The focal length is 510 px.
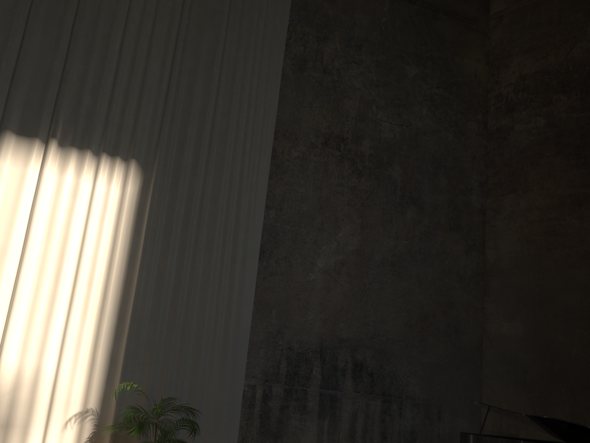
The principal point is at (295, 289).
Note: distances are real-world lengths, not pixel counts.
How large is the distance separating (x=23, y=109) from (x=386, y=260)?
560cm

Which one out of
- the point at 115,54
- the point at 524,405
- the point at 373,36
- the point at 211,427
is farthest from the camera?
the point at 373,36

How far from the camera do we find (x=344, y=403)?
7.47m

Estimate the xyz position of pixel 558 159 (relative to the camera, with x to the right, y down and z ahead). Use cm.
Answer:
(435, -216, 838)

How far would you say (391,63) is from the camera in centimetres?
885

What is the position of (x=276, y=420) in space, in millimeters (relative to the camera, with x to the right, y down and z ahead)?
(-263, 1838, 7125)

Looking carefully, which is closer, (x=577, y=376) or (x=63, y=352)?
(x=63, y=352)

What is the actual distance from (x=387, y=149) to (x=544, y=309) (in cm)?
360

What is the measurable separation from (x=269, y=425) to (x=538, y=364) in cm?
421

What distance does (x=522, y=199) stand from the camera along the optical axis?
850 centimetres

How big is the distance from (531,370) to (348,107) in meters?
5.12

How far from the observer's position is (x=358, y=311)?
7.80 m

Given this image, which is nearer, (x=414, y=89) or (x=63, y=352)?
(x=63, y=352)

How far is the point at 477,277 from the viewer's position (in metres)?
8.58

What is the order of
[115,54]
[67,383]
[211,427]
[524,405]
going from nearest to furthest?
[67,383] < [211,427] < [115,54] < [524,405]

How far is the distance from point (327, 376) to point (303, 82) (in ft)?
15.5

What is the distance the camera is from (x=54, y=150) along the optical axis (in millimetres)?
6676

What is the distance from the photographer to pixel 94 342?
21.2ft

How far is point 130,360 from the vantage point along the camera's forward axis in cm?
656

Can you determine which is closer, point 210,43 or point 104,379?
point 104,379

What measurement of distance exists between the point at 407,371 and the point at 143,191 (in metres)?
4.73

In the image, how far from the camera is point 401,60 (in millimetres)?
8925

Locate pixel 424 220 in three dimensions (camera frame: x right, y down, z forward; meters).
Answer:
(2.17, -1.17, 8.48)
